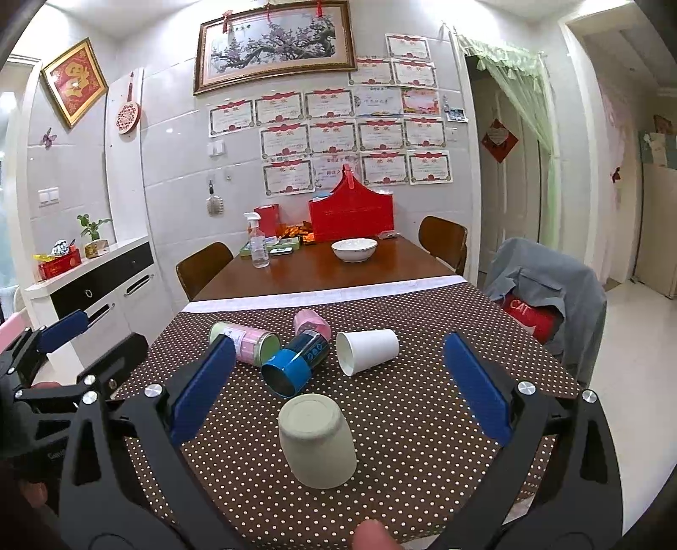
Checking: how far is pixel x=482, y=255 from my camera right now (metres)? Somewhere near 2.52 m.
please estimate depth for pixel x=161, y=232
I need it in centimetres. It's about 139 cm away.
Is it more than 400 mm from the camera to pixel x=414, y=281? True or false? true
